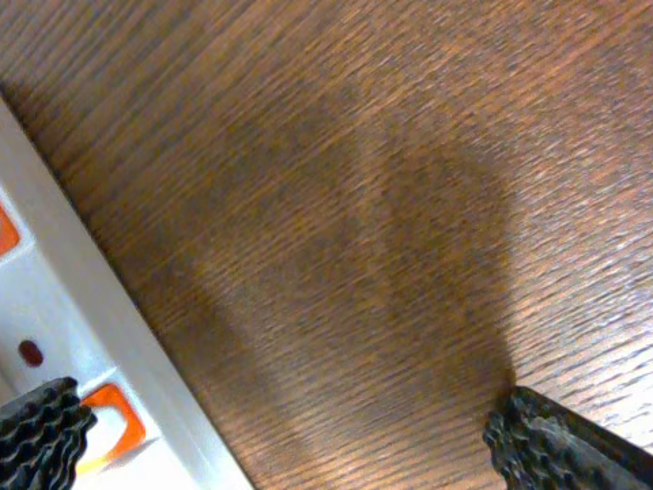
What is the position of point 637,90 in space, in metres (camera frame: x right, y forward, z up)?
(0.058, 0.086, 0.029)

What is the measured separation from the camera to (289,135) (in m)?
0.102

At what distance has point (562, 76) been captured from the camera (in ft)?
0.289

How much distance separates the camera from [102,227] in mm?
116

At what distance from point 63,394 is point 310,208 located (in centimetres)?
6.5

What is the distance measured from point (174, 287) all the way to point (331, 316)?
4.3 centimetres

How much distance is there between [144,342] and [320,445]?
53 millimetres

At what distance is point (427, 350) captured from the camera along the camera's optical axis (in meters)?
0.104

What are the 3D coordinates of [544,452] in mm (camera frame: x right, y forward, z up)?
(39, 82, -37)

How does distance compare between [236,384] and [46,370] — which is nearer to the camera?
[46,370]

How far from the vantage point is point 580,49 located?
3.42 inches

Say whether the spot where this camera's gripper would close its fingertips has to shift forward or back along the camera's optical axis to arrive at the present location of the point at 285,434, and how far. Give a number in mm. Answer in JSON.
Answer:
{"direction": "forward", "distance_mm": 22}

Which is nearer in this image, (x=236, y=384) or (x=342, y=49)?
(x=342, y=49)

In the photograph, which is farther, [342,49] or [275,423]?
[275,423]

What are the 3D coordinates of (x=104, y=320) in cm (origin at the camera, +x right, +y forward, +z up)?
(-5.4, 10.3, -1.8)

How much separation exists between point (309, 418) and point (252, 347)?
0.023m

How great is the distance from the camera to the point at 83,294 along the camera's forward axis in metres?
0.101

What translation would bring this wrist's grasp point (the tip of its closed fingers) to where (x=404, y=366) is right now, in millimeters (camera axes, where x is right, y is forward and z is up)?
(26, 11, 6)

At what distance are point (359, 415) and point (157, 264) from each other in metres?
0.065

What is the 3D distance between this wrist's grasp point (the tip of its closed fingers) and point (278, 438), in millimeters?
29

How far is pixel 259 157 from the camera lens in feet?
0.341

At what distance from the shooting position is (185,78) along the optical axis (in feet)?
0.342

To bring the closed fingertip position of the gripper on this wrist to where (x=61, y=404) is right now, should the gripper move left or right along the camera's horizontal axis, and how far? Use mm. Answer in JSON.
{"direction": "left", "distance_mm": 45}

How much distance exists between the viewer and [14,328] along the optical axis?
0.313 feet

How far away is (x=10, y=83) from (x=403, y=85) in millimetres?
106
